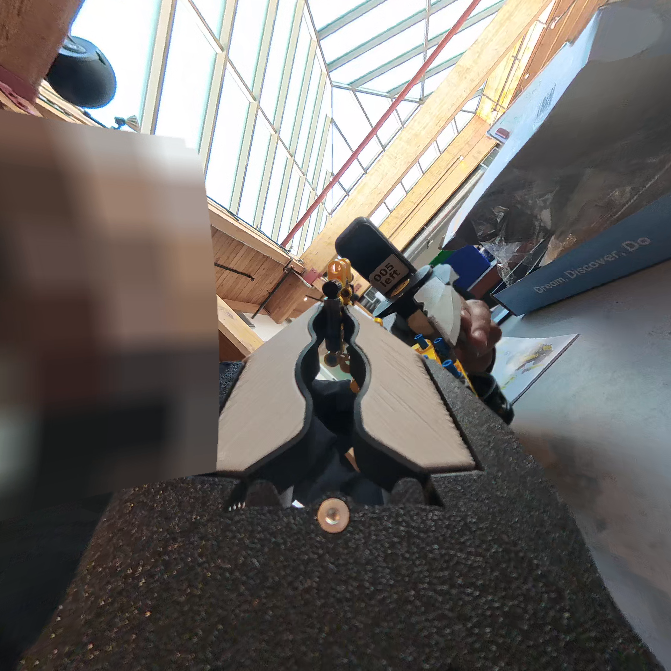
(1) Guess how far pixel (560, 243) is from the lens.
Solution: That's 13.7 inches.
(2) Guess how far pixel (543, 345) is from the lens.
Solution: That's 13.0 inches.
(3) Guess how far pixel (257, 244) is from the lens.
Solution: That's 166.1 inches.
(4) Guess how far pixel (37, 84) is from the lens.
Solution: That's 61.2 inches.
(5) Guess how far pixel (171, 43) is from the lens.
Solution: That's 123.7 inches.
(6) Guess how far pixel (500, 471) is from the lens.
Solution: That's 2.5 inches.
